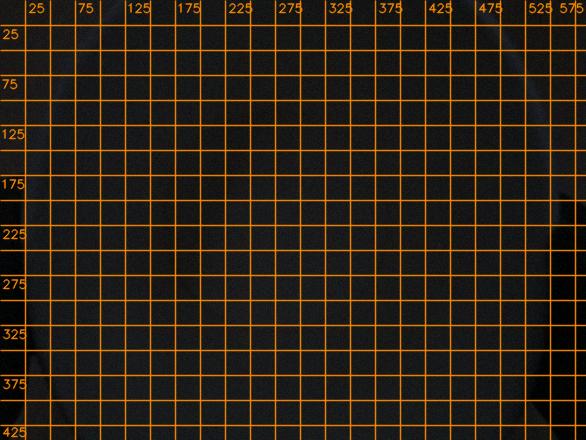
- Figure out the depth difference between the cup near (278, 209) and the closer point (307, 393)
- 1.0 in behind.
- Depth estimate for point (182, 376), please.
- The camera is 3.9 in from point (182, 376).
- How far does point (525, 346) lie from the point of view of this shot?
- Roughly 3.5 in from the viewpoint.
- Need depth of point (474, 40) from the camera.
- It's roughly 3.6 in from the lens.
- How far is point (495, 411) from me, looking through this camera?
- 3.4 in.
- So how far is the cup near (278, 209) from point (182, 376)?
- Approximately 1.6 in.
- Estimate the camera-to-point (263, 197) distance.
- 5.0 in from the camera.
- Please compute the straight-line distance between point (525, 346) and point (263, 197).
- 2.2 in or so.
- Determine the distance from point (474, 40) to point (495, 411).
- I get 1.9 in.
